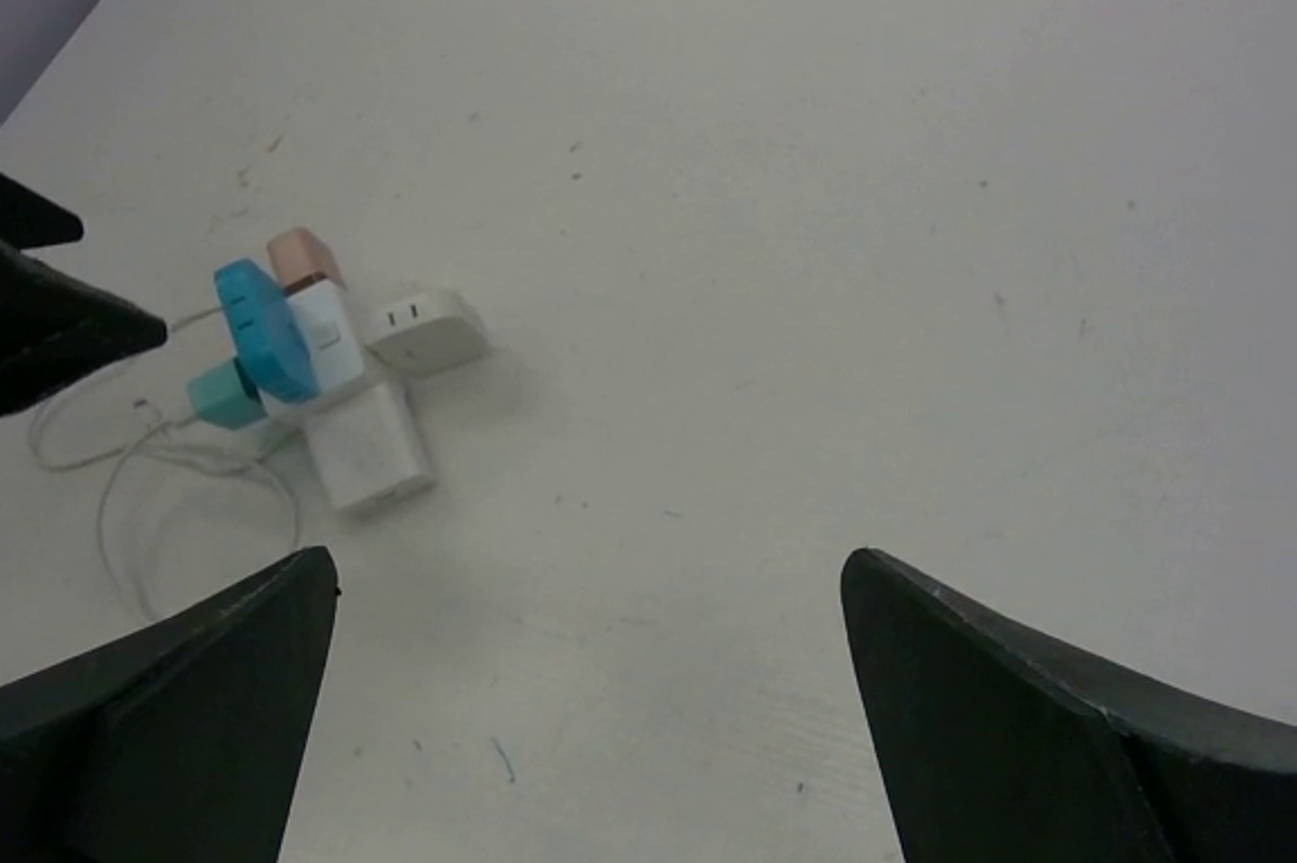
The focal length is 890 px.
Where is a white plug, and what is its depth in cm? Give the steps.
Position in the image: (425, 335)
Edges: (374, 352), (476, 316)
Span in the image = sqrt((476 - 374)^2 + (352 - 316)^2) = 108 px
True span: about 5.7 cm
Depth = focal length * true span / span in the image = 890 * 5.7 / 108 = 47.0 cm
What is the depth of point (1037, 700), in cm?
8.4
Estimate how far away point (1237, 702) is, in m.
0.35
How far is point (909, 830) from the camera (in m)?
0.12
